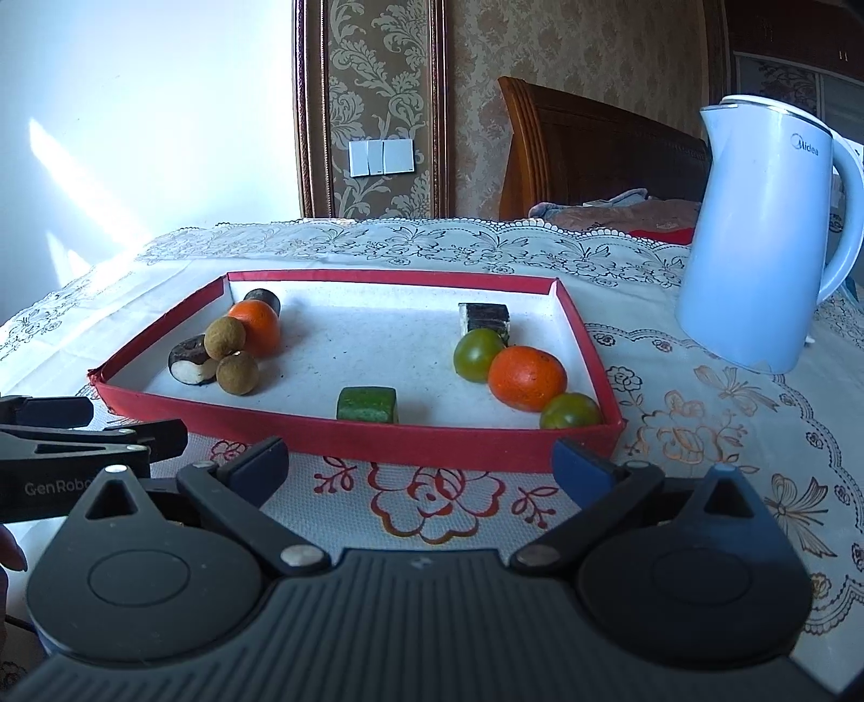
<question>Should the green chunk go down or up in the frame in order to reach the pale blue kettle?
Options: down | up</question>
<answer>up</answer>
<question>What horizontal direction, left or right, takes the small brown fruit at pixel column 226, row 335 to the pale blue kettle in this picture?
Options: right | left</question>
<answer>right</answer>
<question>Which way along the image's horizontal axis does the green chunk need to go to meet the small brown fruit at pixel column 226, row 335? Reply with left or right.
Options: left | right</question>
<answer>left</answer>
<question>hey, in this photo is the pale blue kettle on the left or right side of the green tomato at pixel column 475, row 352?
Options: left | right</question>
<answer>right</answer>
